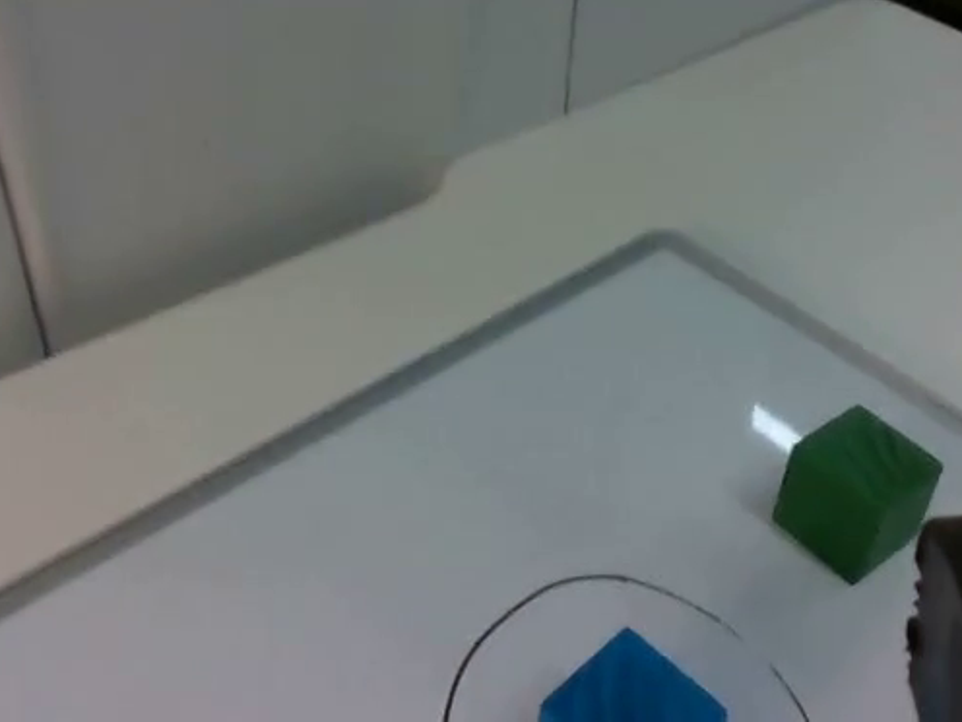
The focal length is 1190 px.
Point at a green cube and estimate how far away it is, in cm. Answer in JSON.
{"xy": [856, 495], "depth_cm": 53.1}
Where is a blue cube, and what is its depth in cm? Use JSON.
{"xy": [633, 689], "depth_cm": 43.7}
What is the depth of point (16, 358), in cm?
67.0
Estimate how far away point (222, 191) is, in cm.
70.0
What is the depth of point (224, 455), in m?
0.592
